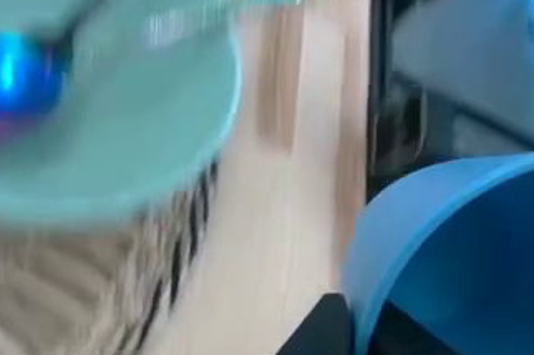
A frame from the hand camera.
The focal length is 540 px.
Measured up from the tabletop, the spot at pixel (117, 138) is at 1.3 inches.
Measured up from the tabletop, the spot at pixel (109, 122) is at 1.1 inches.
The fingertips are 6.3 inches off the tabletop.
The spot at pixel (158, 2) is 2.3 inches above the tabletop.
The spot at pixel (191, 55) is 2.5 inches above the tabletop.
